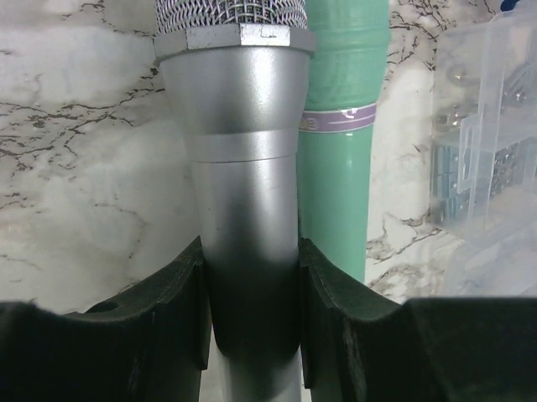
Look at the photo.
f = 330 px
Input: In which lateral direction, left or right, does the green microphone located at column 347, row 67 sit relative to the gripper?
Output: Right!
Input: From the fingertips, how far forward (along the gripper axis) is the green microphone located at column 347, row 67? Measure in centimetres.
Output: Still 3.2 cm.
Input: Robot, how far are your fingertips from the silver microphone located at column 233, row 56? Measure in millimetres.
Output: approx 88 mm
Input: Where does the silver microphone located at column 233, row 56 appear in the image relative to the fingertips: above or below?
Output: In the image, the silver microphone located at column 233, row 56 is above the fingertips.
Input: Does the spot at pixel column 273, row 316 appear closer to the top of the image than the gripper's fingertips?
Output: No.
